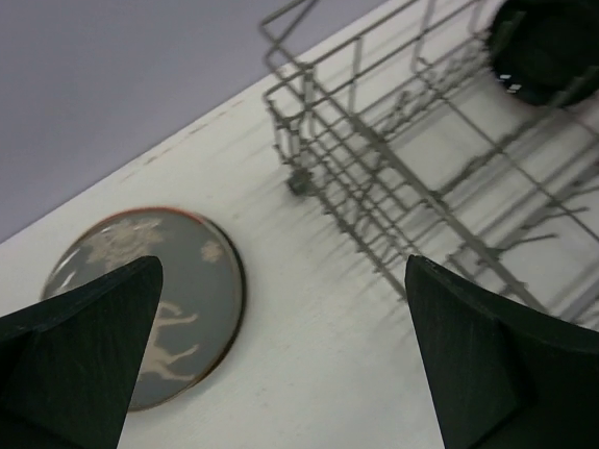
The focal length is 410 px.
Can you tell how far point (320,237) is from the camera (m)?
The depth is 0.498 metres.
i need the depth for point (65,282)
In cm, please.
About 44.2 centimetres from the camera.
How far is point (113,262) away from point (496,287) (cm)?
~43.3 centimetres
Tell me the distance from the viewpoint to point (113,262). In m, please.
I'd estimate 0.456 metres.
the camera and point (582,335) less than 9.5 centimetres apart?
yes
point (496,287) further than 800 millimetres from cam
no
